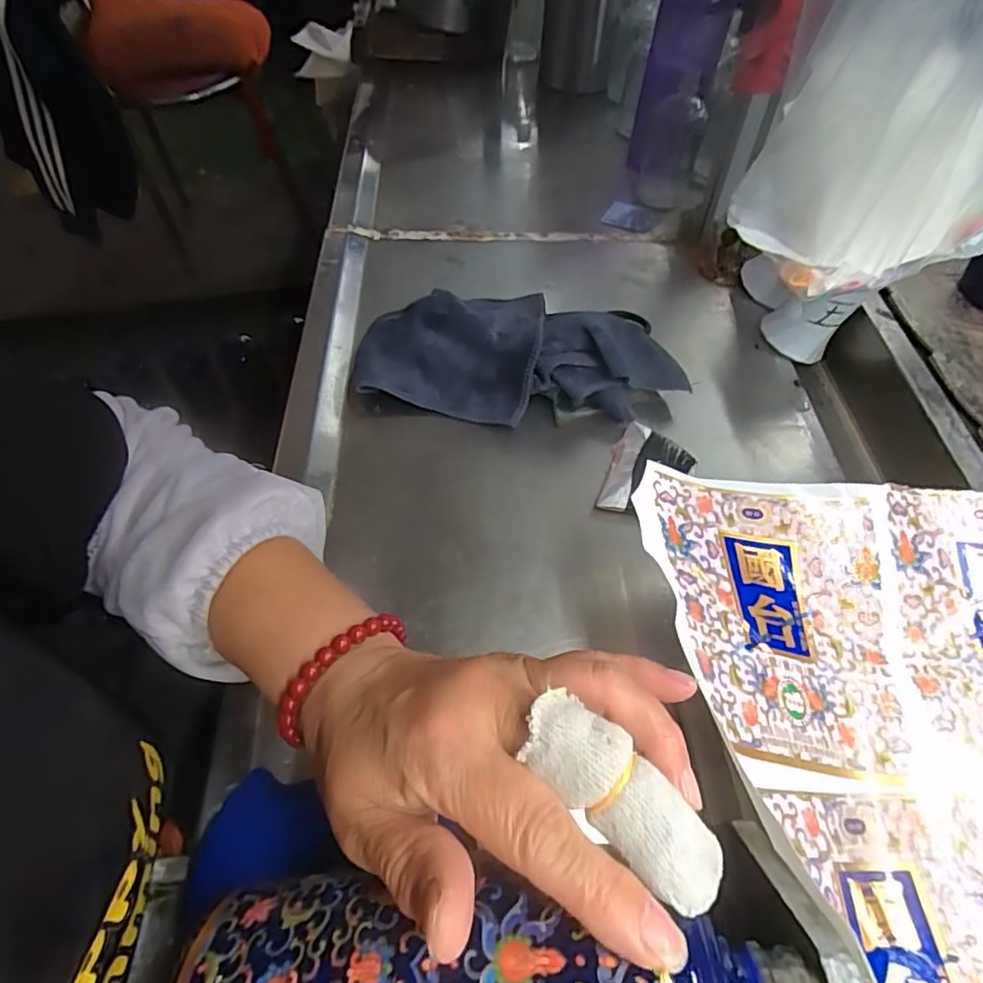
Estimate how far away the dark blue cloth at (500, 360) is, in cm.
47.1
